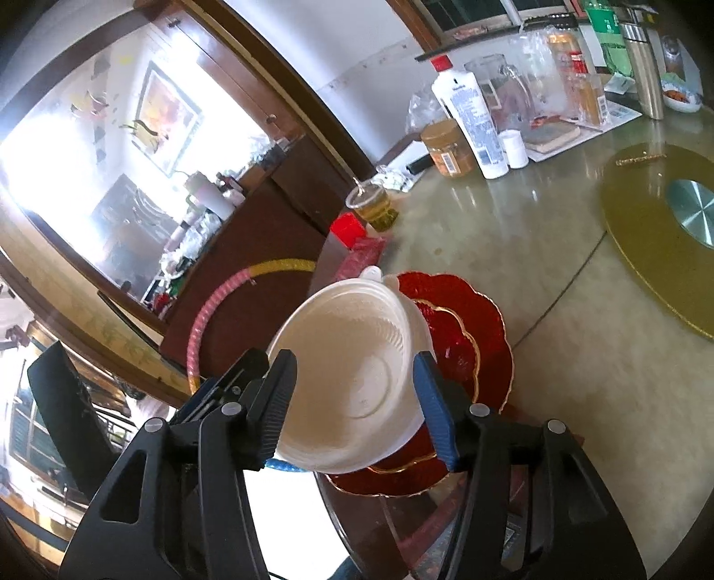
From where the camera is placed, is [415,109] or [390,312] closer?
[390,312]

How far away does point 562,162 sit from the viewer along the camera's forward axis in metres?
0.290

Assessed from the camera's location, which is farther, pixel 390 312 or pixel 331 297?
pixel 331 297

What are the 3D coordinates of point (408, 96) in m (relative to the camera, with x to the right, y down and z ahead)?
(0.328, -1.169, 1.320)

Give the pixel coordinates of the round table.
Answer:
[512, 249]

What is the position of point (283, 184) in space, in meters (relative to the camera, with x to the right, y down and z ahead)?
(-0.336, -0.513, 1.213)

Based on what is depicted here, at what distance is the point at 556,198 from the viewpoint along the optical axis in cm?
27.9

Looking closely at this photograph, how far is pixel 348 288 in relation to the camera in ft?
0.646

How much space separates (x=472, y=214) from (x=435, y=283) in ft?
0.608

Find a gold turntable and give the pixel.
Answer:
(660, 236)

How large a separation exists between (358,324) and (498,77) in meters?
0.434

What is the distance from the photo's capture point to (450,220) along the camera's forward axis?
380 mm

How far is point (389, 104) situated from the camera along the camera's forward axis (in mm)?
1423

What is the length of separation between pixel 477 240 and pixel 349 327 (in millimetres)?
229

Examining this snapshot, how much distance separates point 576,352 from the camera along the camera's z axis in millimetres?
186

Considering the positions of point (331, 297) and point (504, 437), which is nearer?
point (504, 437)

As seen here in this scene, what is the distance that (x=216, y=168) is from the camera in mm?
1135

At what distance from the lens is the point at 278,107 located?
1204 mm

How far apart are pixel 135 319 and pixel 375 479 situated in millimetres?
1024
